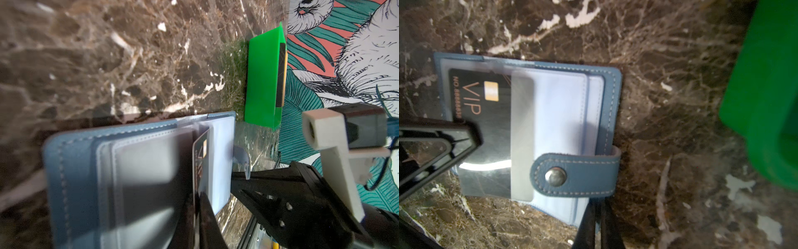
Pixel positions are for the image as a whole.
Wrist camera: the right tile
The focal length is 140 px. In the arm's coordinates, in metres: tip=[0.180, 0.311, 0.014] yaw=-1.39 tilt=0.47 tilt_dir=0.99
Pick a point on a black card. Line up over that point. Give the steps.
Black card: at (470, 97)
Where the gripper would land: (597, 205)
Offset right in the image ≈ -0.085 m
Offset up in the image ≈ 0.070 m
Image right, in the arm's axes = (cos(yaw), sin(yaw)) = (cos(-1.39), sin(-1.39)) = (0.180, -0.984)
Image up, in the arm's axes = (-sin(yaw), cos(yaw)) = (0.984, 0.180)
Move = offset right × image right + offset up × image up = -0.085 × (0.180, -0.984) + 0.070 × (0.984, 0.180) = (0.054, 0.096) m
Target = tip + move = (0.180, 0.311) + (0.054, 0.096) = (0.234, 0.407) m
Distance to move = √(0.054² + 0.096²) = 0.110 m
Lined up to begin with (within 0.02 m)? 0.110 ≥ 0.02, so no
